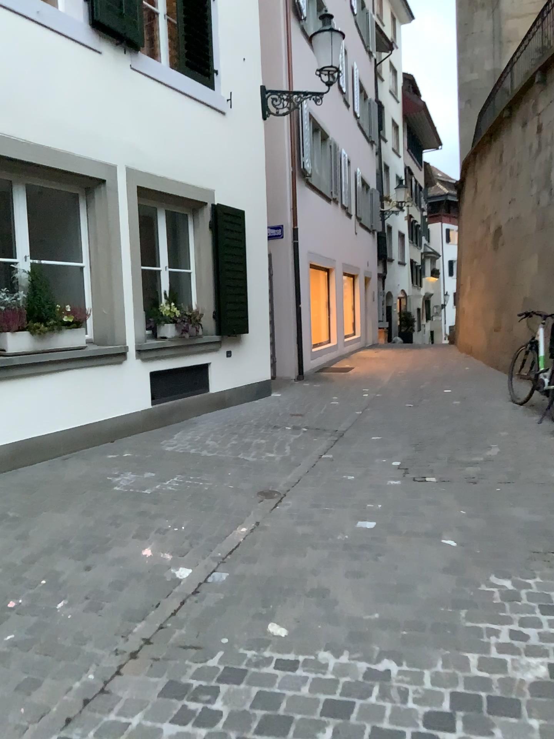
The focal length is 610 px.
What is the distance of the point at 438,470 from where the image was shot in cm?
445

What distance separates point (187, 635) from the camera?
2453 mm

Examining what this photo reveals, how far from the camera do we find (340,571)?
293cm

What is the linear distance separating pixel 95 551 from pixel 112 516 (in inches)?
19.3

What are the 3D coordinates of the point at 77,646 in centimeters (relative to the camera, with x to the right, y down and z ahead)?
(-78, 112, 240)

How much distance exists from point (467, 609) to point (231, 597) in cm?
102

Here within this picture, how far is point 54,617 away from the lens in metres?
2.61

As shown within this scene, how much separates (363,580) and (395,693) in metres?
0.83

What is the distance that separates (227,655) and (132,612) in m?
0.57

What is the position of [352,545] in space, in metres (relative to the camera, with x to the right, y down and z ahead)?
(0.40, 0.97, 3.23)

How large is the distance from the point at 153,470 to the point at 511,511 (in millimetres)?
2576

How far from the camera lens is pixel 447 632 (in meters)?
2.32

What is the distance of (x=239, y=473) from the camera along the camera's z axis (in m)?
4.67

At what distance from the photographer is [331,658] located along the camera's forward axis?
2219 millimetres

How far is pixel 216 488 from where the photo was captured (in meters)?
4.32

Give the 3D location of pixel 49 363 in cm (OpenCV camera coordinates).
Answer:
(-184, 2, 495)

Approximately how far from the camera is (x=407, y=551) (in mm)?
3094
